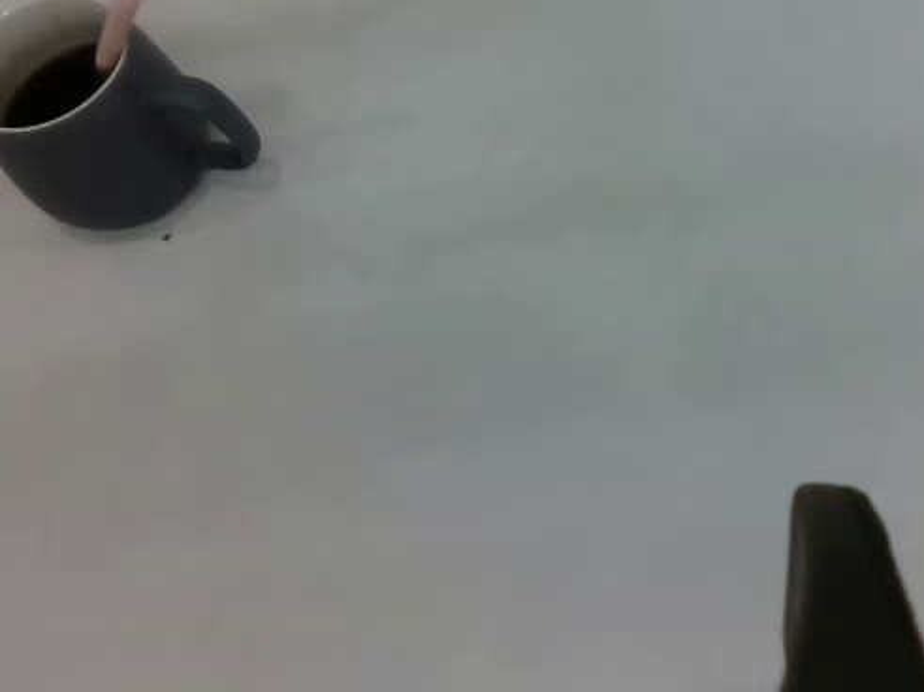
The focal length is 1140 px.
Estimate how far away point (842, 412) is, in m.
0.493
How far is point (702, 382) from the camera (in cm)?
50.6
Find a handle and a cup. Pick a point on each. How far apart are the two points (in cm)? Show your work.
Handle: at (194, 98), depth ≈ 53.7 cm
Cup: at (110, 160), depth ≈ 52.4 cm
Offset across the image ≈ 4.5 cm
Depth offset = 53.7 − 52.4 = 1.3 cm
Distance = √(offset across the image² + depth offset²) = √(4.5² + 1.3²) = 4.7 cm
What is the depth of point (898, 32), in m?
0.592
